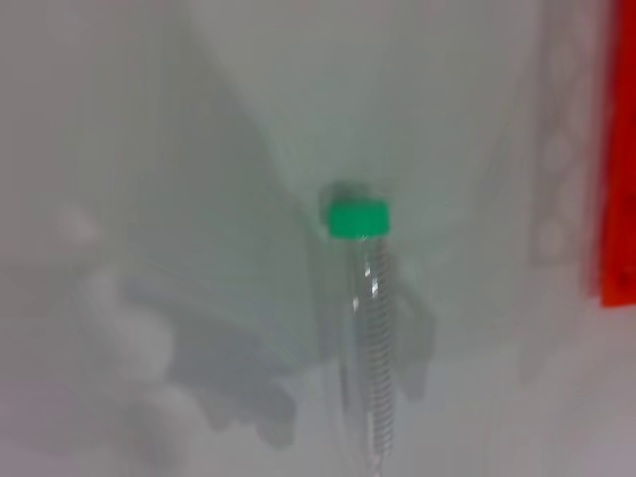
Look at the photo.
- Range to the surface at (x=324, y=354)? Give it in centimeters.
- Approximately 22.7 centimeters.
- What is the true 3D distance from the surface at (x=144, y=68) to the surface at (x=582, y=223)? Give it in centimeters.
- Somewhere around 18.6 centimeters.
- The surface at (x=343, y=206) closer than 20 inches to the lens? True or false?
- true
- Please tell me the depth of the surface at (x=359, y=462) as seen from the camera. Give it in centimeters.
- Somewhere near 24.6 centimeters.
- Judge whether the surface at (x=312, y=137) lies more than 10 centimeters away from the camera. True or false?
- true
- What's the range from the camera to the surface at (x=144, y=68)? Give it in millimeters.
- Its depth is about 180 millimeters.
